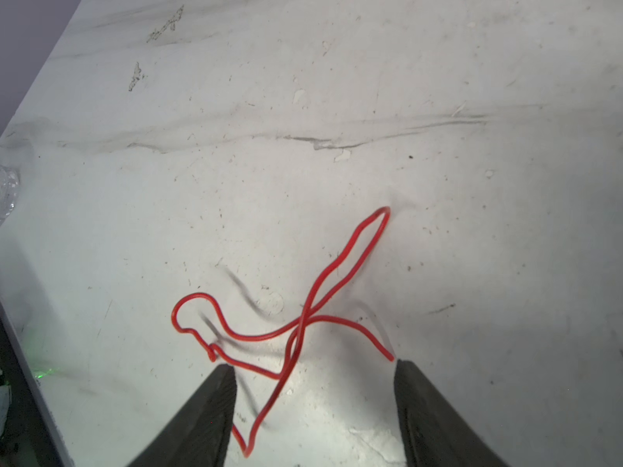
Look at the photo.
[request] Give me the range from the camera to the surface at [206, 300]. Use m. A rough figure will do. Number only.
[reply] 0.17
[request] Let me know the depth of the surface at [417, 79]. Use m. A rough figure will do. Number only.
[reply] 0.15
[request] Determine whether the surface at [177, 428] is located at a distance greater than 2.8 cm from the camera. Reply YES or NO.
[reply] YES
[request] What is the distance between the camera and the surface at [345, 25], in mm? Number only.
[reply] 173
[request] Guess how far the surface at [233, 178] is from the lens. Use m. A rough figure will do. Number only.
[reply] 0.18
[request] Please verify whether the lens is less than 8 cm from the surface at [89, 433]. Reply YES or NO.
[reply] NO
